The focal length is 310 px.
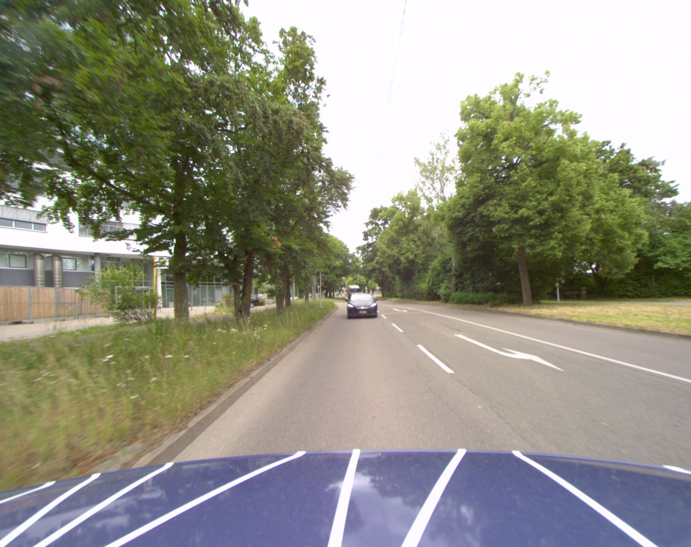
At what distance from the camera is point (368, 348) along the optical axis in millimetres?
9283

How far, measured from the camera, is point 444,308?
2641 centimetres

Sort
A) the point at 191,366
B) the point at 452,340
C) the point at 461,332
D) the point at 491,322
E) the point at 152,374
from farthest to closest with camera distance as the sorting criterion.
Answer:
the point at 491,322, the point at 461,332, the point at 452,340, the point at 191,366, the point at 152,374

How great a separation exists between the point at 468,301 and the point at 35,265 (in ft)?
132

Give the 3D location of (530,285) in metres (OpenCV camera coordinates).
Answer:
(12.36, 0.83, 20.18)

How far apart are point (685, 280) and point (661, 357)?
2095cm

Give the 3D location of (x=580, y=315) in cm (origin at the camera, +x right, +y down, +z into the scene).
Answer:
(1104, 197, 1403)

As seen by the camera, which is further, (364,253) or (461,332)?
(364,253)

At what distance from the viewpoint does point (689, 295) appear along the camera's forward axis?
2014 cm

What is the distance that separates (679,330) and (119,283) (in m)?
21.7

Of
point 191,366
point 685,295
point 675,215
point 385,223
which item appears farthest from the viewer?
point 385,223

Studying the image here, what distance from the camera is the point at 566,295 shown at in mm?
29627

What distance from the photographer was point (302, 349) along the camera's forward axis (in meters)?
9.41

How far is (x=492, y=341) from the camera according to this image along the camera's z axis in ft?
32.0

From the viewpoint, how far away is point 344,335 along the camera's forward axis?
1217cm

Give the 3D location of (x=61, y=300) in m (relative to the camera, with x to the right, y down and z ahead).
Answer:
(-18.93, 1.89, 21.55)

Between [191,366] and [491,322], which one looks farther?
[491,322]

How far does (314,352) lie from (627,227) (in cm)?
1766

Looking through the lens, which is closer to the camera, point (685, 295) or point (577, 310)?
point (577, 310)

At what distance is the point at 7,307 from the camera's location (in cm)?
1794

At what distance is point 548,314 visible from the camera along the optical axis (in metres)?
14.7

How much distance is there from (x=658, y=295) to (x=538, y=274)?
1063 cm

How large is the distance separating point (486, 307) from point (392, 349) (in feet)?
49.3
